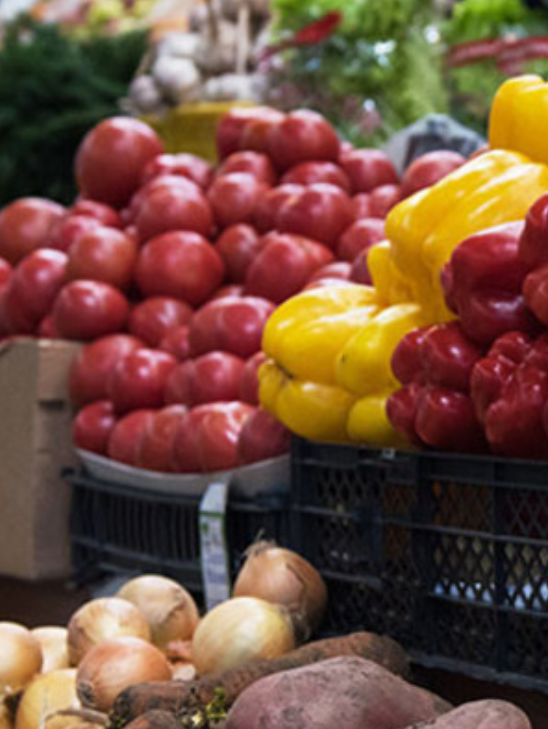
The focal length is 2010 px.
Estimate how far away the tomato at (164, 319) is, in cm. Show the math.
Endpoints: (130, 311), (185, 333)
Actual size ≈ 9.7 cm
Apparent size = √((185 − 130)² + (333 − 311)²) = 59 px
Depth = focal length × actual size ÷ apparent size = 2010 × 9.7 ÷ 59 = 330.5 cm
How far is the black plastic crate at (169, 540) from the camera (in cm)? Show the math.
Endpoints: (70, 515), (288, 540)
Actual size ≈ 32.5 cm
Apparent size = √((288 − 70)² + (540 − 515)²) = 219 px
Depth = focal length × actual size ÷ apparent size = 2010 × 32.5 ÷ 219 = 298.3 cm
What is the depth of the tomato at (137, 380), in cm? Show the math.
Endpoints: (109, 380), (169, 380)
Actual size ≈ 9.5 cm
Apparent size = 169 − 109 = 60 px
Depth = focal length × actual size ÷ apparent size = 2010 × 9.5 ÷ 60 = 318.2 cm
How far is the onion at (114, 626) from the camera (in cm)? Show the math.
Endpoints: (67, 649), (147, 622)
Actual size ≈ 10.5 cm
Apparent size = √((147 − 67)² + (649 − 622)²) = 84 px
Depth = focal length × actual size ÷ apparent size = 2010 × 10.5 ÷ 84 = 251.2 cm
